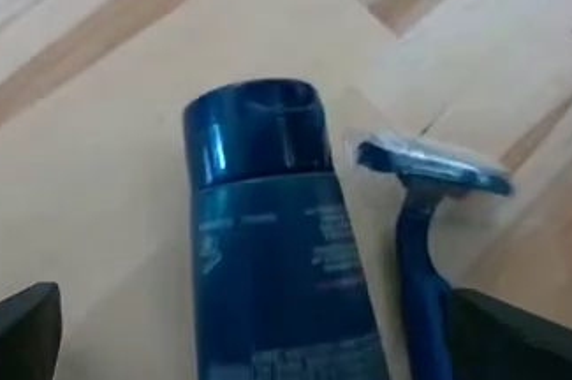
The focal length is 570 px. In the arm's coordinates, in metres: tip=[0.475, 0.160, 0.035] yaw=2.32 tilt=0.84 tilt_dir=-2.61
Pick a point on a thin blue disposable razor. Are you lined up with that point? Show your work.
Thin blue disposable razor: pixel (432, 306)
Going straight down, the gripper lands at: (254, 322)
Error right in the picture ≈ 0.039 m
Error up in the picture ≈ 0.005 m
Picture right, in the arm's axes = (cos(yaw), sin(yaw)) = (cos(2.32), sin(2.32)) = (-0.681, 0.732)
Picture up, in the arm's axes = (-sin(yaw), cos(yaw)) = (-0.732, -0.681)
Move = error right × picture right + error up × picture up = 0.039 × (-0.681, 0.732) + 0.005 × (-0.732, -0.681) = (-0.030, 0.025) m
Target = tip + move = (0.475, 0.160) + (-0.030, 0.025) = (0.445, 0.185) m
Length of the move = √((-0.030)² + 0.025²) = 0.039 m
Lined up (within 0.02 m)? 0.039 ≥ 0.02, so no
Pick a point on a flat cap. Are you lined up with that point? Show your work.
Flat cap: pixel (257, 134)
Going straight down, the gripper lands at: (254, 322)
Error right in the picture ≈ -0.005 m
Error up in the picture ≈ 0.027 m
Picture right, in the arm's axes = (cos(yaw), sin(yaw)) = (cos(2.32), sin(2.32)) = (-0.681, 0.732)
Picture up, in the arm's axes = (-sin(yaw), cos(yaw)) = (-0.732, -0.681)
Move = error right × picture right + error up × picture up = -0.005 × (-0.681, 0.732) + 0.027 × (-0.732, -0.681) = (-0.016, -0.022) m
Target = tip + move = (0.475, 0.160) + (-0.016, -0.022) = (0.459, 0.138) m
Length of the move = √((-0.016)² + (-0.022)²) = 0.027 m
Lined up (within 0.02 m)? 0.027 ≥ 0.02, so no
